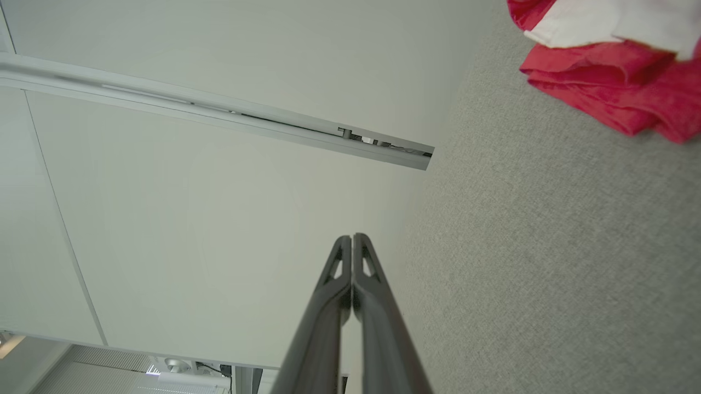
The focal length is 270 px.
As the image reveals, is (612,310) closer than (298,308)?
Yes

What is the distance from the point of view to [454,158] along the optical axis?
0.316 metres

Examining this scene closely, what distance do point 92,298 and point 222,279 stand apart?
17.30 inches

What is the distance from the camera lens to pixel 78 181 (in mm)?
660

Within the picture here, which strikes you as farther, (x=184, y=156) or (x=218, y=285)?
(x=218, y=285)

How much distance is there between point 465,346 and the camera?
0.726 feet

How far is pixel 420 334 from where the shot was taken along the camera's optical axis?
30.2 cm

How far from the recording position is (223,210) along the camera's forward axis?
0.711 meters

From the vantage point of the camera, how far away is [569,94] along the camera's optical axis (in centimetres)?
16.4

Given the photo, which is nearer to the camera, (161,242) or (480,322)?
(480,322)

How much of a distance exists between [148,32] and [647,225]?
0.746 m

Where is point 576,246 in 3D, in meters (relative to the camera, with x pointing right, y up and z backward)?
(0.125, -0.028, -0.146)

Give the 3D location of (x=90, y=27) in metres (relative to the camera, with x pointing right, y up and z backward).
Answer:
(-0.516, 0.336, -0.510)

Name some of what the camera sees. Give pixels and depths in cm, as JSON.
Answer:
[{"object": "garment", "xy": [602, 103], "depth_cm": 13.9}]

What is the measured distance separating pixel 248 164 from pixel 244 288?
0.415 meters

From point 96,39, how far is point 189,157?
288 mm

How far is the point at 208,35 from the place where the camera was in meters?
0.525

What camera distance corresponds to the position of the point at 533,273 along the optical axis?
0.562 feet
